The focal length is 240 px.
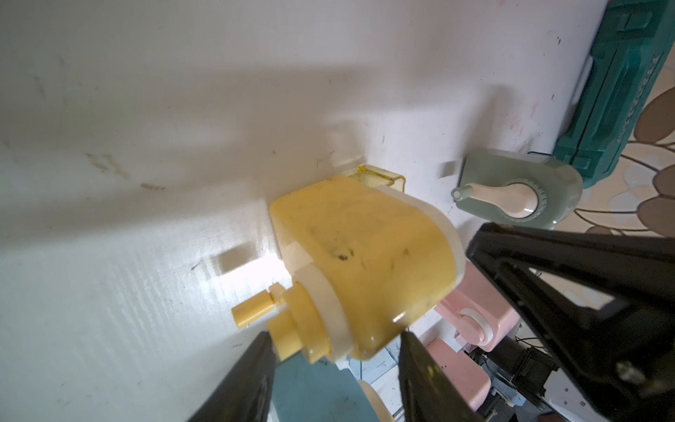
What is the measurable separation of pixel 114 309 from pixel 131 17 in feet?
0.367

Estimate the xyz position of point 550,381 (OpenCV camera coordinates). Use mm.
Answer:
(373, 278, 408)

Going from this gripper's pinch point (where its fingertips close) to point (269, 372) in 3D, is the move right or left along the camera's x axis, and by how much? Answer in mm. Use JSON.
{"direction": "left", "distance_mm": 25}

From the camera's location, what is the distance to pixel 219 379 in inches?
6.11

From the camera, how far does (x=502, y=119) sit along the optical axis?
0.250m

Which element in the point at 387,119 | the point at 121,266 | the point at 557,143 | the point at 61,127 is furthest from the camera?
the point at 557,143

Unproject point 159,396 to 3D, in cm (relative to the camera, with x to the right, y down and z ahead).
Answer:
(-10.1, 10.0, 13.5)

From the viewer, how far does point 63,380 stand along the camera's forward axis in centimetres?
10.5

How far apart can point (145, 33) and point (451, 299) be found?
308 mm

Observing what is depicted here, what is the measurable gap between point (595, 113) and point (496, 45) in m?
0.267

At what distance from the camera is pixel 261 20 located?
10.1 cm

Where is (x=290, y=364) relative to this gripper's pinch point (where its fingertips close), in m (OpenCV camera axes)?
(-0.035, 0.059, 0.083)

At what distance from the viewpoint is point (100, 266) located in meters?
0.099

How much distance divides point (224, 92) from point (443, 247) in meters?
0.111

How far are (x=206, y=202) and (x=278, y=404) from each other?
13.5cm

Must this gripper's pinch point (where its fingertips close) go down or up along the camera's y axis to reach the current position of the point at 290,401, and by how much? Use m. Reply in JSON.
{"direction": "down", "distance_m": 0.069}

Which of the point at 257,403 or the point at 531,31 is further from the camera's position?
the point at 531,31

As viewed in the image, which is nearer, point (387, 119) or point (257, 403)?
point (257, 403)

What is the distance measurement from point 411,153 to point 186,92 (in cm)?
14.9

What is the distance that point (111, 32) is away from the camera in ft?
0.259

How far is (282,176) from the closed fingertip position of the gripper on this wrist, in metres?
0.082

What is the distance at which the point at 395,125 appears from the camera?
0.541 feet

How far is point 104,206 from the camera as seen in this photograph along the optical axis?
0.093m

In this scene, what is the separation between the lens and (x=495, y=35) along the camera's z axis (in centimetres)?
19.5

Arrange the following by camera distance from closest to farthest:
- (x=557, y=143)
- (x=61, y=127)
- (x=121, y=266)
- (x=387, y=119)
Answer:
(x=61, y=127) → (x=121, y=266) → (x=387, y=119) → (x=557, y=143)

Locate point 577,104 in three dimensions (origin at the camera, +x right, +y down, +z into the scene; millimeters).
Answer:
(384, -159, 374)
